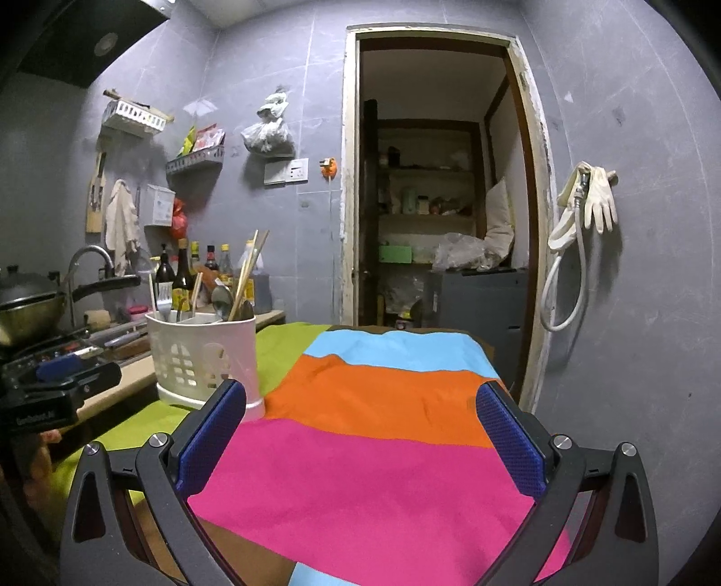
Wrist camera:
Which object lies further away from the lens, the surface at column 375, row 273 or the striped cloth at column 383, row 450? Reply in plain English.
Depth comparison of the surface at column 375, row 273 and the striped cloth at column 383, row 450: the farther is the surface at column 375, row 273.
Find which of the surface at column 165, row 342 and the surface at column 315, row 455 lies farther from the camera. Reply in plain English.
Of the surface at column 165, row 342 and the surface at column 315, row 455, the one with the larger depth is the surface at column 165, row 342.
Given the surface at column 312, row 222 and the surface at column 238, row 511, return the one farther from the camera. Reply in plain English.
From the camera's viewpoint, the farther of the surface at column 312, row 222 and the surface at column 238, row 511 is the surface at column 312, row 222.
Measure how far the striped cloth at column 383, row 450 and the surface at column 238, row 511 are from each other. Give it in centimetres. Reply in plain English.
The real-world distance between the striped cloth at column 383, row 450 and the surface at column 238, row 511 is approximately 15.9 centimeters.
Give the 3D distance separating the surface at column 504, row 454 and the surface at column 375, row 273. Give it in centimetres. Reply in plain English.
Measured in 3D, the distance from the surface at column 504, row 454 to the surface at column 375, row 273 is 173.5 centimeters.
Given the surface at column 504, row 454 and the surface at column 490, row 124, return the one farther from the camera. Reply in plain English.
Between the surface at column 490, row 124 and the surface at column 504, row 454, the one that lies farther from the camera is the surface at column 490, row 124.
